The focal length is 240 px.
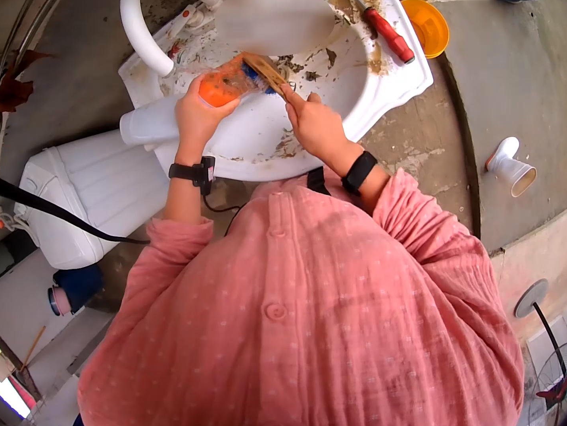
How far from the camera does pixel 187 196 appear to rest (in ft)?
1.157

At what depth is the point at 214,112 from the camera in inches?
13.70

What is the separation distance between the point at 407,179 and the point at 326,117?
0.146 meters

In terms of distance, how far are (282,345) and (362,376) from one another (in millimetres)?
60

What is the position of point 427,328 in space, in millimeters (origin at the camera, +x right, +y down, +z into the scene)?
(105, 86, 141)

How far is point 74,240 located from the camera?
2.031 ft

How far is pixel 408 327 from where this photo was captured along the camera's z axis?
0.482 feet

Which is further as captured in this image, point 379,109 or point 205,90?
point 379,109

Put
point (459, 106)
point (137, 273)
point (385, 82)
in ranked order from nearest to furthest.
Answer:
point (137, 273) → point (385, 82) → point (459, 106)

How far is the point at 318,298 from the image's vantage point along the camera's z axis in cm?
18.1

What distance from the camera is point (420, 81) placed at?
34.6cm

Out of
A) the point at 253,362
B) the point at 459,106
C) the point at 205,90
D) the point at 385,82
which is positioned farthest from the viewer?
the point at 459,106

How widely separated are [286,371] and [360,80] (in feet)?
1.482

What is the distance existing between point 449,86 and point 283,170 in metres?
1.047

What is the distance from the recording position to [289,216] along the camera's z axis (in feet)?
0.913

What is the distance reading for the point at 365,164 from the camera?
12.26 inches

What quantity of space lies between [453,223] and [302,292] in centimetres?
21.8

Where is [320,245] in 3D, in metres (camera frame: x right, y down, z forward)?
(0.034, 0.031, 0.224)

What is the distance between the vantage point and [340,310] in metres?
0.169

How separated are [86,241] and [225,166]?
1.901ft

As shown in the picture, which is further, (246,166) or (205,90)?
(246,166)

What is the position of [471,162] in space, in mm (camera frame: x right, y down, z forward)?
(993, -232, 980)

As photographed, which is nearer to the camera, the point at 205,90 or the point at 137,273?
the point at 137,273
